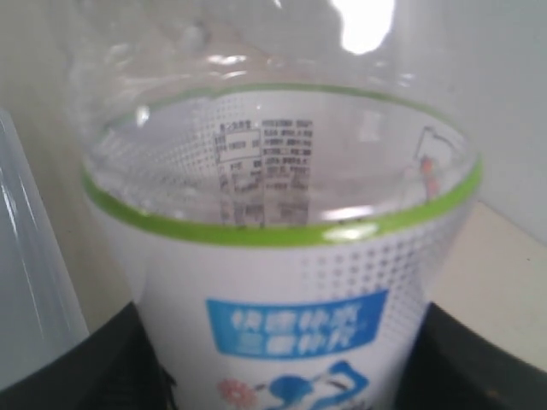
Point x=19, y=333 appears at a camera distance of 19 centimetres.
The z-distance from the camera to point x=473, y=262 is 30 centimetres.
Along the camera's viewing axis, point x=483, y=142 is 35 centimetres out.
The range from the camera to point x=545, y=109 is 31 centimetres.
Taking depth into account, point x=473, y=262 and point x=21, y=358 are 28 centimetres apart.
